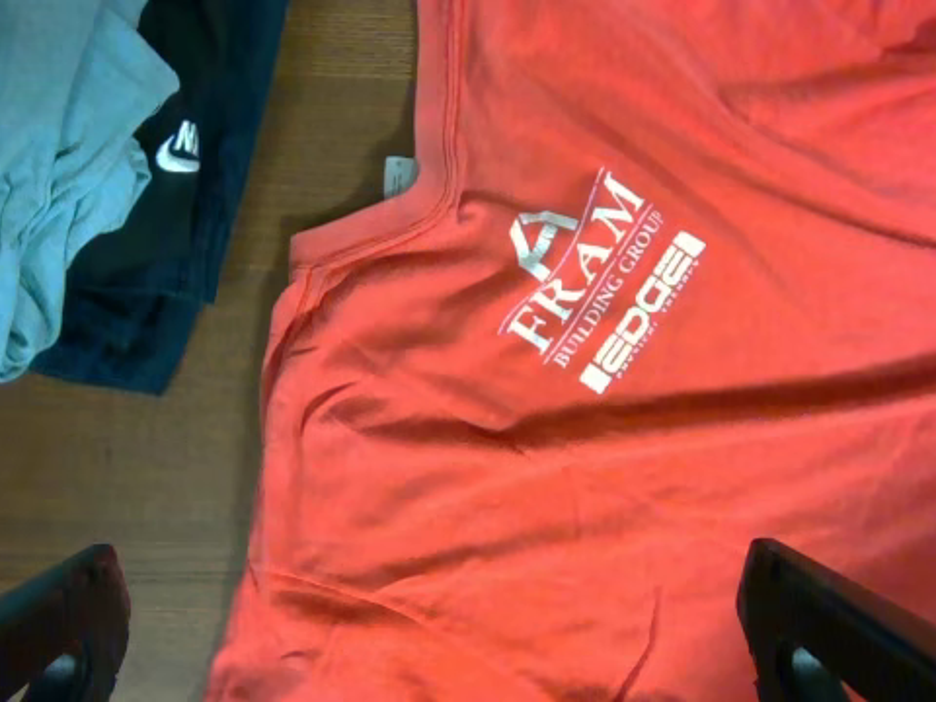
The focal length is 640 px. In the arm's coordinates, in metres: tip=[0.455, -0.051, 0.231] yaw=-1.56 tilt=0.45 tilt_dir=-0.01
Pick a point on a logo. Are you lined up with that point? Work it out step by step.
Logo: at (174, 162)
Spot straight below the gripper: (429, 415)
Offset right in the picture ≈ -0.117 m
Offset up in the picture ≈ 0.116 m
Picture right, in the arm's axes = (cos(yaw), sin(yaw)) = (cos(-1.56), sin(-1.56)) = (0.011, -1.000)
Picture up, in the arm's axes = (-sin(yaw), cos(yaw)) = (1.000, 0.011)
Move = offset right · picture right + offset up · picture up = -0.117 · (0.011, -1.000) + 0.116 · (1.000, 0.011) = (0.115, 0.118) m
Target = tip + move = (0.455, -0.051) + (0.115, 0.118) = (0.570, 0.067) m
Distance to move = √(0.115² + 0.118²) = 0.165 m
Lined up (within 0.02 m)? 0.165 ≥ 0.02, so no
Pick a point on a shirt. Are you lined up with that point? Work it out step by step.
Shirt: at (677, 340)
Spot straight below the gripper: (429, 415)
Offset right in the picture ≈ 0.129 m
Offset up in the picture ≈ 0.041 m
Picture right, in the arm's axes = (cos(yaw), sin(yaw)) = (cos(-1.56), sin(-1.56)) = (0.011, -1.000)
Picture up, in the arm's axes = (-sin(yaw), cos(yaw)) = (1.000, 0.011)
Move = offset right · picture right + offset up · picture up = 0.129 · (0.011, -1.000) + 0.041 · (1.000, 0.011) = (0.042, -0.129) m
Target = tip + move = (0.455, -0.051) + (0.042, -0.129) = (0.497, -0.180) m
Distance to move = √(0.042² + (-0.129)²) = 0.136 m
Lined up (within 0.02 m)? 0.136 ≥ 0.02, so no
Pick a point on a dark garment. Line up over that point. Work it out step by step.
Dark garment: at (145, 273)
Spot straight below the gripper: (429, 415)
Offset right in the picture ≈ -0.134 m
Offset up in the picture ≈ 0.067 m
Picture right, in the arm's axes = (cos(yaw), sin(yaw)) = (cos(-1.56), sin(-1.56)) = (0.011, -1.000)
Picture up, in the arm's axes = (-sin(yaw), cos(yaw)) = (1.000, 0.011)
Move = offset right · picture right + offset up · picture up = -0.134 · (0.011, -1.000) + 0.067 · (1.000, 0.011) = (0.066, 0.135) m
Target = tip + move = (0.455, -0.051) + (0.066, 0.135) = (0.521, 0.084) m
Distance to move = √(0.066² + 0.135²) = 0.150 m
Already lined up (within 0.02 m)? 0.150 ≥ 0.02, so no
